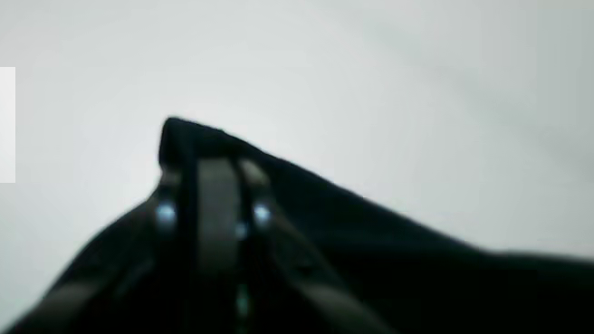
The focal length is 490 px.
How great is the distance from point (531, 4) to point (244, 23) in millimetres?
187

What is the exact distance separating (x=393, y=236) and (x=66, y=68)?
207 mm

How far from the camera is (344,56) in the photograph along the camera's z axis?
1.046 ft

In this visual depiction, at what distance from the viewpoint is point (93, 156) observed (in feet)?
0.837

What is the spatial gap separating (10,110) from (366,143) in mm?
202

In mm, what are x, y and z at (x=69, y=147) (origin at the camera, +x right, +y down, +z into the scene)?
(-124, -11, 255)

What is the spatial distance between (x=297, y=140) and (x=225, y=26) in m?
0.094

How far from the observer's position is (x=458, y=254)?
0.248 meters

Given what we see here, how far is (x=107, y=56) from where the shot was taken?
0.955 feet

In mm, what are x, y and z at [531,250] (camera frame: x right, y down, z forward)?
(113, 43, 266)

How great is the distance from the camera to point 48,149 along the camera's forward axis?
0.827 feet

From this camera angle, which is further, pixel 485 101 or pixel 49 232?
pixel 485 101

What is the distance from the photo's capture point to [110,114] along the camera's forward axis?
0.887 feet

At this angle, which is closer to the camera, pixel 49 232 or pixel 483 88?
pixel 49 232

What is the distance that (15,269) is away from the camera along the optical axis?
21.6 centimetres

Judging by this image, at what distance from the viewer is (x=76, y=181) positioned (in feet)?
0.806

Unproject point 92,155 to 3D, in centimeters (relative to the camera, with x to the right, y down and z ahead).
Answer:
(-11.1, -0.7, 25.5)

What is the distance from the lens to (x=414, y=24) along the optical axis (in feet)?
1.118

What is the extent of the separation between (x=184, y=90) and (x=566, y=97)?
22.2 centimetres

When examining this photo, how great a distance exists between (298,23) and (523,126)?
144 mm

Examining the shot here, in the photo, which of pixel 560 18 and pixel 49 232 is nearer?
pixel 49 232
